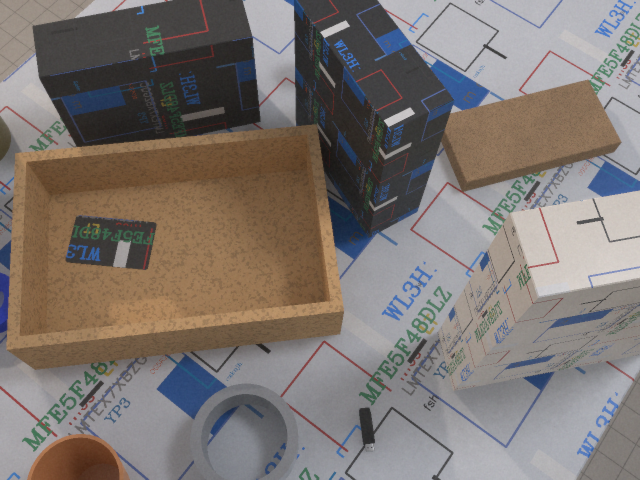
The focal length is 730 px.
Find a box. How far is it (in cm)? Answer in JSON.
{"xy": [150, 71], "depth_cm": 69.9}
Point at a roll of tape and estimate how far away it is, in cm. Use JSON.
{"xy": [230, 402], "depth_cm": 67.4}
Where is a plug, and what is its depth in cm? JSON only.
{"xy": [367, 429], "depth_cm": 68.7}
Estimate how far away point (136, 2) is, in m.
0.891
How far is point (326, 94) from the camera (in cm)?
67.5
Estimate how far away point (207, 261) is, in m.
0.755
